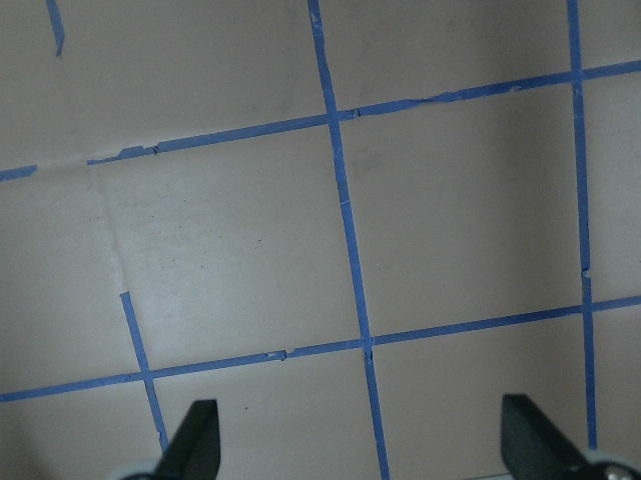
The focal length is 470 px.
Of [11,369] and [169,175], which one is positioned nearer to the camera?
[169,175]

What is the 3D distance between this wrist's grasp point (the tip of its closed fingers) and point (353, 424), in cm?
40.2

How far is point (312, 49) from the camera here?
44.1 cm

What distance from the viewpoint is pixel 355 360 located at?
0.513 metres

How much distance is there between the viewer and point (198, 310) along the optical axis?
501 millimetres

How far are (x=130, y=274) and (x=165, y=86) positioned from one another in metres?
0.196

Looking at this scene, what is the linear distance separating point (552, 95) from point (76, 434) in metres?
0.629

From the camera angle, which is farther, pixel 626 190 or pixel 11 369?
pixel 11 369

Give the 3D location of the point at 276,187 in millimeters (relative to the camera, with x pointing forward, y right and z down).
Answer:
(471, -46, -53)

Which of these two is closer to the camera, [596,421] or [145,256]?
[145,256]

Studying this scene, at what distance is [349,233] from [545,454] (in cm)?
37.1

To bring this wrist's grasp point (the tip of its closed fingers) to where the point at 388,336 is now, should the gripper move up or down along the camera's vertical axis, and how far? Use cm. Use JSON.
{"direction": "down", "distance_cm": 4.7}

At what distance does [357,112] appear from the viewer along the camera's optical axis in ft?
1.487

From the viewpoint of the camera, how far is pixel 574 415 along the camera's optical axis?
1.732 feet

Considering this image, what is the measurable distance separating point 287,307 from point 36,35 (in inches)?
14.20

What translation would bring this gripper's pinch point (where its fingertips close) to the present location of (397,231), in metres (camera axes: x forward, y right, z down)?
(0.320, 0.065, -0.066)

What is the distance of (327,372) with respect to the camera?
0.517 m

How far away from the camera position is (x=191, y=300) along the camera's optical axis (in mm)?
498

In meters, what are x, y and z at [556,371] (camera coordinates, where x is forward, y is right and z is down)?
(0.516, 0.259, 0.146)

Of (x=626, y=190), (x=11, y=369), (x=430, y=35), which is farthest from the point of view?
(x=11, y=369)

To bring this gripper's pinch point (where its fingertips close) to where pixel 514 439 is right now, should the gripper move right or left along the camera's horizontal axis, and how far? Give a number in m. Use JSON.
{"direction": "right", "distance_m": 0.044}

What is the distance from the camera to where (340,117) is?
0.455m

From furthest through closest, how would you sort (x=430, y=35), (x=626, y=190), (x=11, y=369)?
(x=11, y=369) > (x=626, y=190) > (x=430, y=35)

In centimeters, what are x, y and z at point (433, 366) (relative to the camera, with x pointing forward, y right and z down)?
(51.4, 12.2, 14.0)

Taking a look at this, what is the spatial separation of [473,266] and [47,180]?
1.460 ft

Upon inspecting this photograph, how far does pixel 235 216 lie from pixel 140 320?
0.157 m

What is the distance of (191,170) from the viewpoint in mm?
467
